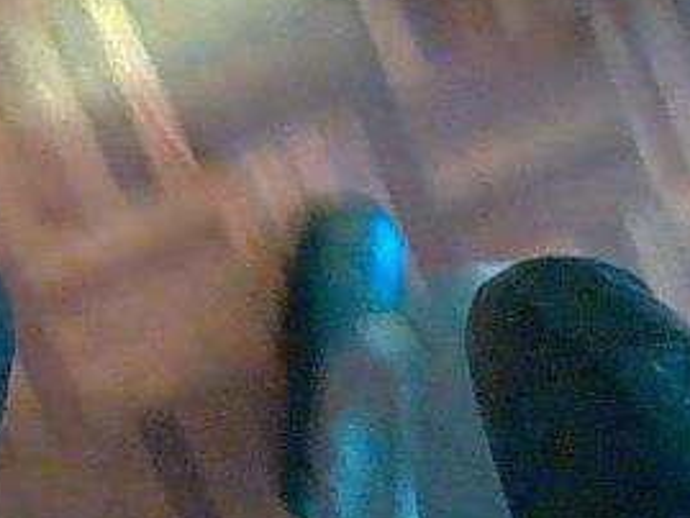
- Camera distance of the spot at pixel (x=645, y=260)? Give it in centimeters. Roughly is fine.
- About 66 cm
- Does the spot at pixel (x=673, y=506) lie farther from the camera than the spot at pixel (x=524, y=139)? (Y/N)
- N
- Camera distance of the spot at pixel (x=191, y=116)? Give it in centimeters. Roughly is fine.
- About 61 cm
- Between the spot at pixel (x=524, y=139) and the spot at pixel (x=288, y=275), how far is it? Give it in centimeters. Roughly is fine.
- About 16 cm
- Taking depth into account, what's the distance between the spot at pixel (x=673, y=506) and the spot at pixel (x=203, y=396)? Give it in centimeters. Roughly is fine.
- About 57 cm
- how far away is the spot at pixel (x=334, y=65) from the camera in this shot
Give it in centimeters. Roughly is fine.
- About 62 cm
